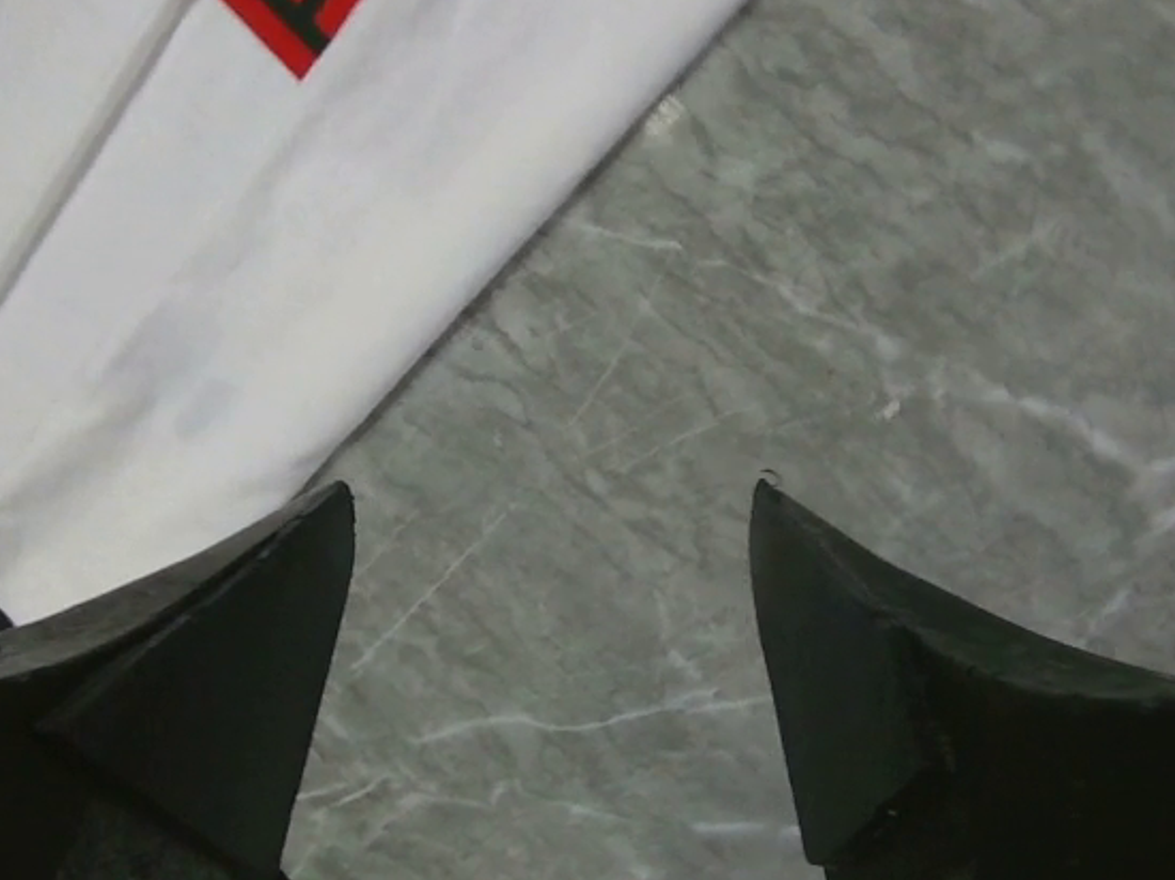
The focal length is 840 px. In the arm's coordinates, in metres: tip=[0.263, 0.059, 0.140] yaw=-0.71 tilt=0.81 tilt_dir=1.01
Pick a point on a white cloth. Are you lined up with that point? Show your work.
White cloth: pixel (272, 236)
Going straight down, the gripper lands at: (625, 428)
Error right in the picture ≈ -0.123 m
Error up in the picture ≈ 0.066 m
Picture right, in the arm's axes = (cos(yaw), sin(yaw)) = (cos(-0.71), sin(-0.71)) = (0.758, -0.652)
Picture up, in the arm's axes = (-sin(yaw), cos(yaw)) = (0.652, 0.758)
Move = error right × picture right + error up × picture up = -0.123 × (0.758, -0.652) + 0.066 × (0.652, 0.758) = (-0.050, 0.130) m
Goal = tip + move = (0.263, 0.059) + (-0.050, 0.130) = (0.213, 0.189) m
Length of the move = √((-0.050)² + 0.130²) = 0.139 m
Lined up (within 0.02 m)? 0.139 ≥ 0.02, so no
